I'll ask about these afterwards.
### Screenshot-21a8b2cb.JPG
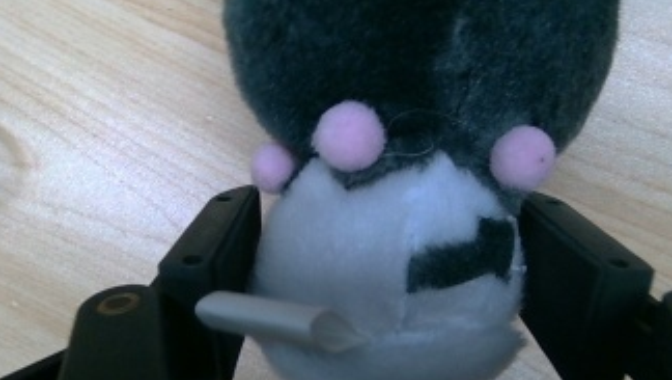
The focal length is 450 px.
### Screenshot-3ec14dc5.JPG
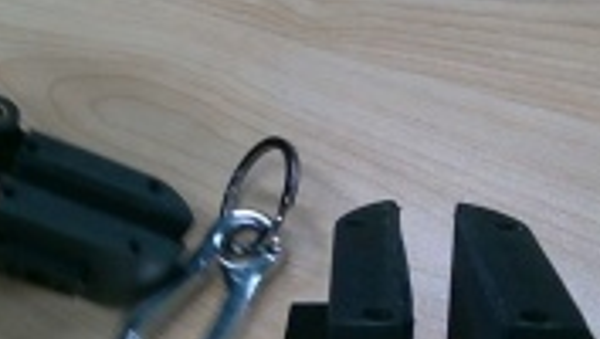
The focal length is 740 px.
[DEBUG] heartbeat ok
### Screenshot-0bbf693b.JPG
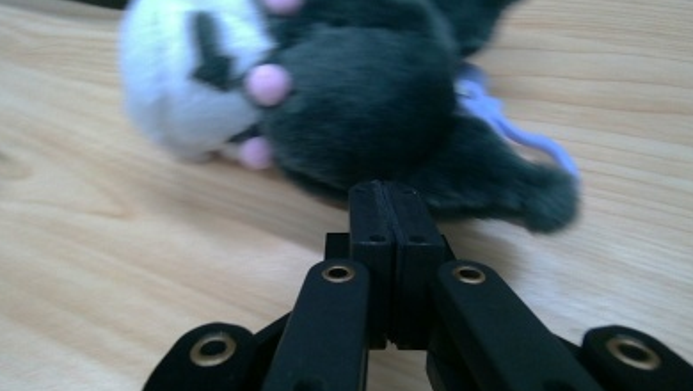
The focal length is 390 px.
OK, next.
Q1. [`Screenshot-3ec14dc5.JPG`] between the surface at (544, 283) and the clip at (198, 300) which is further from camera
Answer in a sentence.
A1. Depth comparison of the surface at (544, 283) and the clip at (198, 300): the farther is the clip at (198, 300).

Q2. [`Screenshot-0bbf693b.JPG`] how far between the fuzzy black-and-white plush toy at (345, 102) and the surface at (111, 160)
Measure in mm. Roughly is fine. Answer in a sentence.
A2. The actual distance between the fuzzy black-and-white plush toy at (345, 102) and the surface at (111, 160) is close to 99 mm.

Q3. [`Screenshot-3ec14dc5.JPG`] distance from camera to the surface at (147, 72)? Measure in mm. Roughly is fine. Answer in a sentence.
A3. The camera sees the surface at (147, 72) at a depth of 237 mm.

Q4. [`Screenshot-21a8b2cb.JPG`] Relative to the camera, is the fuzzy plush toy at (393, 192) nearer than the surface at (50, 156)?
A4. yes

